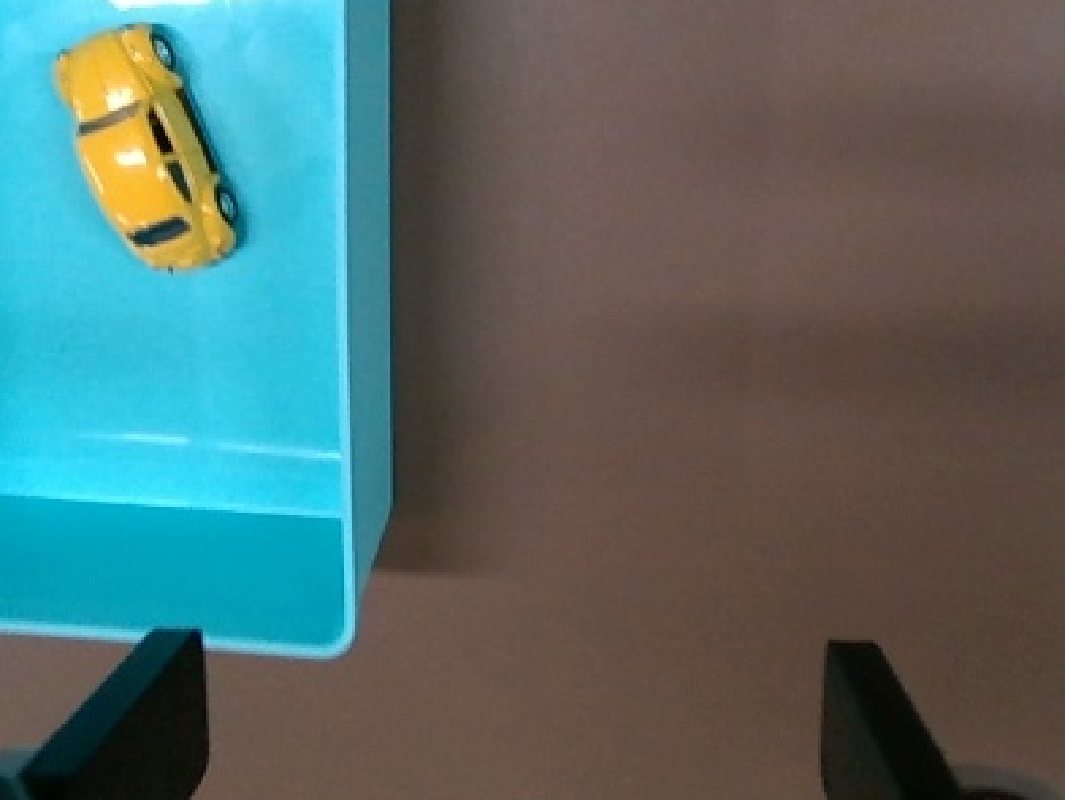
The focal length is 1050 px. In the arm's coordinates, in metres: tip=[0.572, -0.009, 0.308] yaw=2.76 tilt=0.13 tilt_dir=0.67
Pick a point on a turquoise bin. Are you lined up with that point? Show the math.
Turquoise bin: pixel (12, 427)
Spot straight below the gripper: (605, 301)
Gap right in the image ≈ -0.288 m
Gap up in the image ≈ -0.062 m
Image right, in the arm's axes = (cos(yaw), sin(yaw)) = (cos(2.76), sin(2.76)) = (-0.928, 0.372)
Image up, in the arm's axes = (-sin(yaw), cos(yaw)) = (-0.372, -0.928)
Move = gap right × image right + gap up × image up = -0.288 × (-0.928, 0.372) + (-0.062) × (-0.372, -0.928) = (0.290, -0.050) m
New position = tip + move = (0.572, -0.009) + (0.290, -0.050) = (0.862, -0.059) m
Length of the move = √(0.290² + (-0.050)²) = 0.294 m
Lined up (within 0.02 m)? 0.294 ≥ 0.02, so no
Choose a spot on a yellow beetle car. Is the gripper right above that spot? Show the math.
Yellow beetle car: pixel (144, 153)
Spot straight below the gripper: (605, 301)
Gap right in the image ≈ -0.188 m
Gap up in the image ≈ 0.070 m
Image right, in the arm's axes = (cos(yaw), sin(yaw)) = (cos(2.76), sin(2.76)) = (-0.928, 0.372)
Image up, in the arm's axes = (-sin(yaw), cos(yaw)) = (-0.372, -0.928)
Move = gap right × image right + gap up × image up = -0.188 × (-0.928, 0.372) + 0.070 × (-0.372, -0.928) = (0.148, -0.135) m
New position = tip + move = (0.572, -0.009) + (0.148, -0.135) = (0.720, -0.144) m
Length of the move = √(0.148² + (-0.135)²) = 0.200 m
Lined up (within 0.02 m)? 0.200 ≥ 0.02, so no
